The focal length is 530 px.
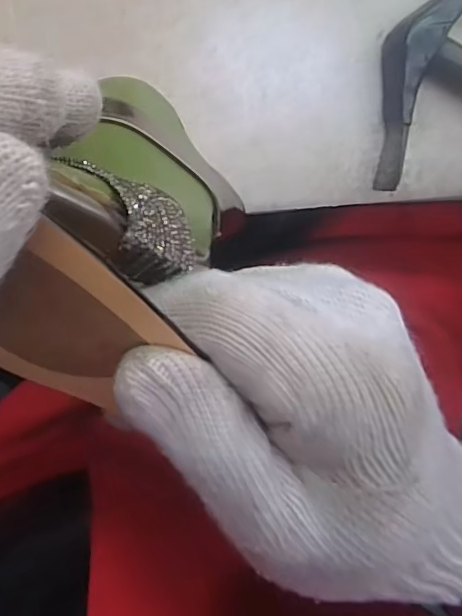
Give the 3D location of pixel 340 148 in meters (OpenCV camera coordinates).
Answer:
(0.069, -0.105, 0.347)

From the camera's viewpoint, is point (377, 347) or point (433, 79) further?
point (433, 79)

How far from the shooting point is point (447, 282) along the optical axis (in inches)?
21.65

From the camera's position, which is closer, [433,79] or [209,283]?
[209,283]

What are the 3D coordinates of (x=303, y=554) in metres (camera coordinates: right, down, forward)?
(0.016, 0.061, 0.173)

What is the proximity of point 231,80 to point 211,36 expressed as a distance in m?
0.031

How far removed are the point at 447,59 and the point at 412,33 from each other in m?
0.032

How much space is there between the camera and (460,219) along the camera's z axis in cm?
53.6

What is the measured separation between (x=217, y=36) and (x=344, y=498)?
10.40 inches

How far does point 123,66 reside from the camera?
0.980 ft

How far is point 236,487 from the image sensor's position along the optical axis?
0.163 metres

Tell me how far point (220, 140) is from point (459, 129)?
0.152m

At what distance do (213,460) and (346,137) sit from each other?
253mm

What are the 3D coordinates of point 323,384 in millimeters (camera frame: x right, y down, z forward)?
(21, 16, 153)

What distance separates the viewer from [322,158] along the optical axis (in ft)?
1.135

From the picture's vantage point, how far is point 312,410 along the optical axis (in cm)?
15.4

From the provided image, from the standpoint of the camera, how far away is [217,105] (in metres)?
0.323

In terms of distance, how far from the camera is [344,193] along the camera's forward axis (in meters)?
0.354

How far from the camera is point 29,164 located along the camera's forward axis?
0.294 ft

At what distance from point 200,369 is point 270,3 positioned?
0.265 meters
